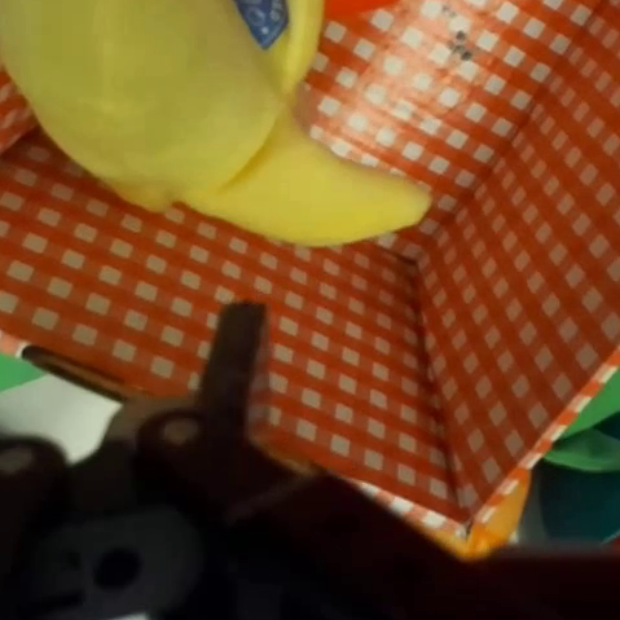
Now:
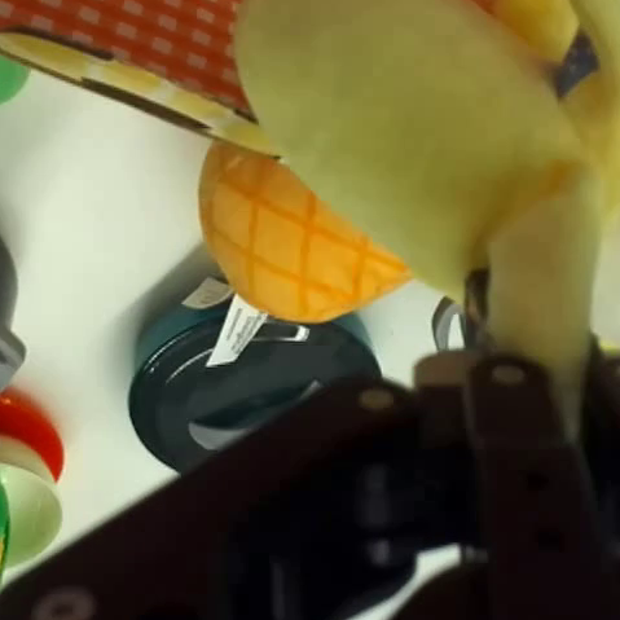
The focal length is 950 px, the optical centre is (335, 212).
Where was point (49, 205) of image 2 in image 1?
hidden
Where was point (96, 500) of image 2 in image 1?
out of view
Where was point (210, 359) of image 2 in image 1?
out of view
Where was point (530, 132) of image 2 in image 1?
out of view
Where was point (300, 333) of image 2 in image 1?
hidden
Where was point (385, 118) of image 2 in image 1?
hidden
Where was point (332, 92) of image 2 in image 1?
hidden
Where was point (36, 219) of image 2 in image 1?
hidden
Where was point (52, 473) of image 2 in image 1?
out of view
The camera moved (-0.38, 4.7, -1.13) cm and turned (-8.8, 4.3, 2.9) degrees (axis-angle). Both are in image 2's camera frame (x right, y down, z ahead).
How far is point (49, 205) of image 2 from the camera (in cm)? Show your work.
In image 1: hidden, so can't triangulate
Depth by eye ≈ 38.5 cm
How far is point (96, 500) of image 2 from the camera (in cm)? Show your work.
In image 1: out of view, so can't triangulate
Depth by eye ≈ 50.1 cm
